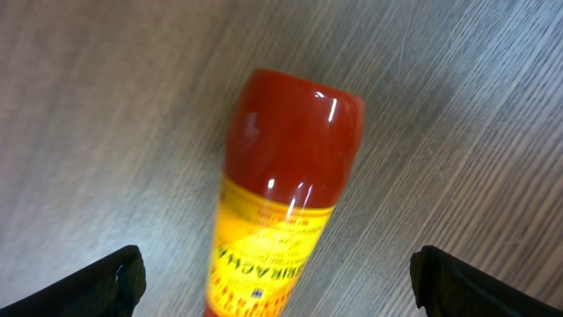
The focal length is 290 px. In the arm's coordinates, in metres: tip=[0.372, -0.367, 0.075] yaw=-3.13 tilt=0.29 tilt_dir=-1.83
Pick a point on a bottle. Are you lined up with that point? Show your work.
Bottle: pixel (296, 128)
Spot straight below the gripper: (275, 226)
Gap right in the picture ≈ 0.008 m
Gap up in the picture ≈ 0.042 m
Picture right, in the arm's axes = (cos(yaw), sin(yaw)) = (cos(-3.13), sin(-3.13)) = (-1.000, -0.012)
Picture up, in the arm's axes = (-sin(yaw), cos(yaw)) = (0.012, -1.000)
Move = gap right * picture right + gap up * picture up = 0.008 * (-1.000, -0.012) + 0.042 * (0.012, -1.000) = (-0.007, -0.042) m
Goal = tip + move = (0.372, -0.367) + (-0.007, -0.042) = (0.365, -0.409) m
Length of the move = sqrt((-0.007)^2 + (-0.042)^2) = 0.043 m
Lined up (within 0.02 m)? 0.043 >= 0.02, so no
